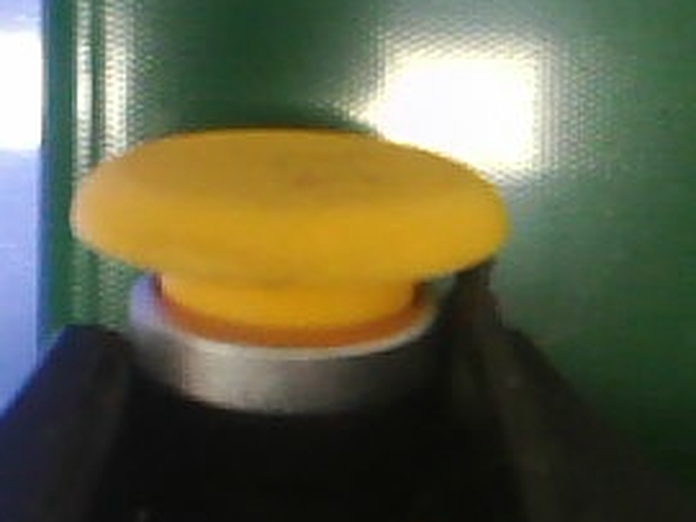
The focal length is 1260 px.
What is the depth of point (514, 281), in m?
0.16
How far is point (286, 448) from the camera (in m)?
0.11
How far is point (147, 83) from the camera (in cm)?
15.9
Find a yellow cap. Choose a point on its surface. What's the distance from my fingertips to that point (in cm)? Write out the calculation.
Where the fingertips would meet: at (284, 492), depth ≈ 11.6 cm
Yellow cap: at (278, 235), depth ≈ 11.2 cm
Forward = object depth - fingertip depth = 11.2 - 11.6 = -0.4 cm
Right of the fingertips ≈ -0.1 cm
Down from the fingertips ≈ -2.4 cm
Straight-line distance = sqrt(forward^2 + right^2 + down^2) = sqrt((-0.4)^2 + (-0.1)^2 + (-2.4)^2) = 2.4 cm
